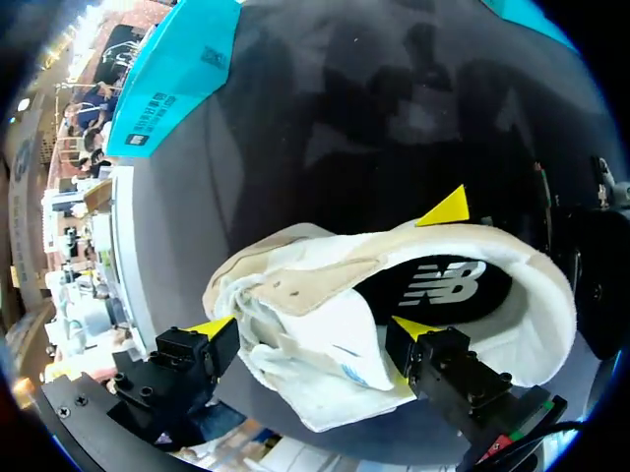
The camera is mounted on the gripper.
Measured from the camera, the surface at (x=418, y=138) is 13.8 centimetres away.
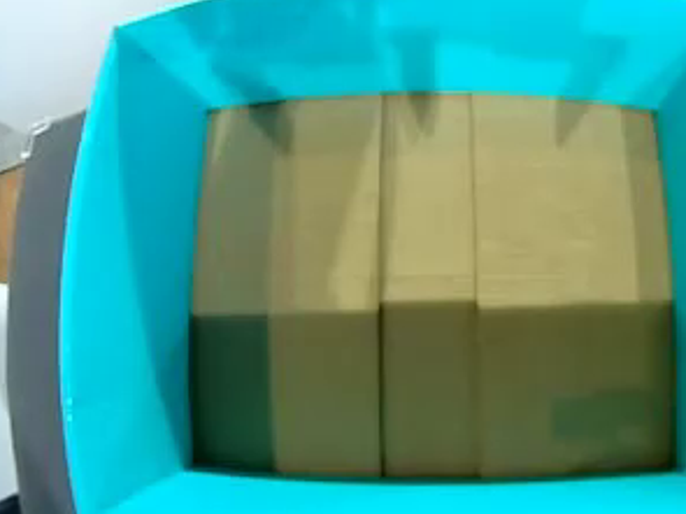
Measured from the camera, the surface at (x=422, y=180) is 34.4 centimetres away.
